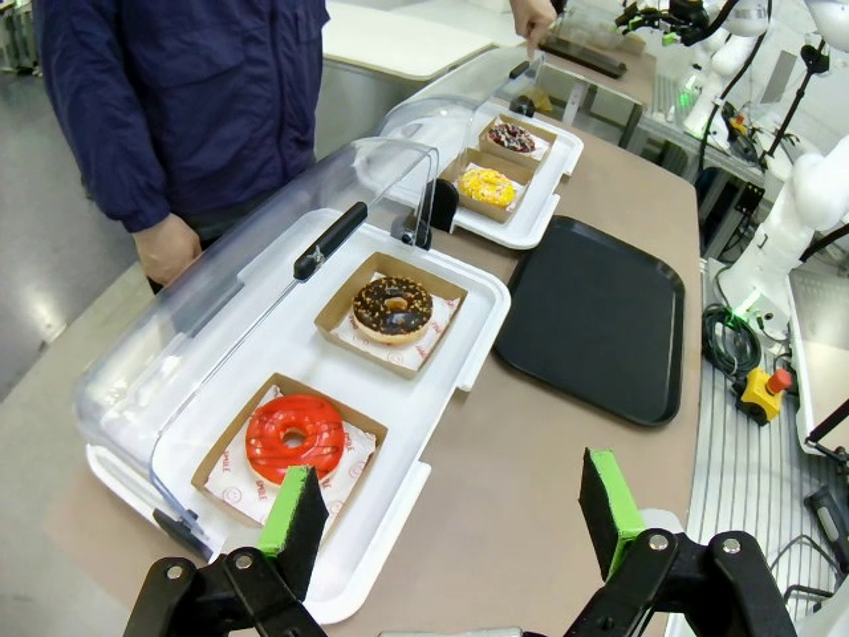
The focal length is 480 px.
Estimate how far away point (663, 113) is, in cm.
150.4
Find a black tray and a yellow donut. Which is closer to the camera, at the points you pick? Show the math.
Black tray: at (593, 325), depth ≈ 62.4 cm
Yellow donut: at (484, 185), depth ≈ 73.8 cm
Compare the depths: 62.4 < 73.8
Answer: black tray
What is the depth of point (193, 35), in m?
0.449
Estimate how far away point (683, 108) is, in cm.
160.0
